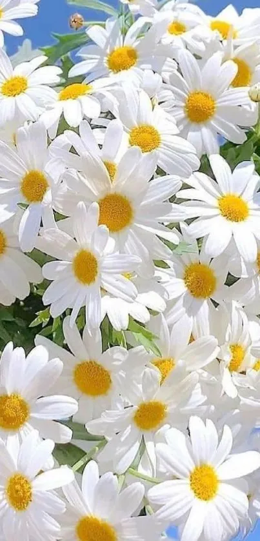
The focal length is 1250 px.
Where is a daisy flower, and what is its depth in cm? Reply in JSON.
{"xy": [124, 202], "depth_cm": 41.7}
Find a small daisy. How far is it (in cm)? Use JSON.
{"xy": [84, 267], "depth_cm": 41.0}
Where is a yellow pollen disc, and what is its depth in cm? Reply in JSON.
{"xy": [115, 212], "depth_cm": 41.7}
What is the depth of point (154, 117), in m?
0.448
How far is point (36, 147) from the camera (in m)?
0.421
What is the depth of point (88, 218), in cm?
40.3
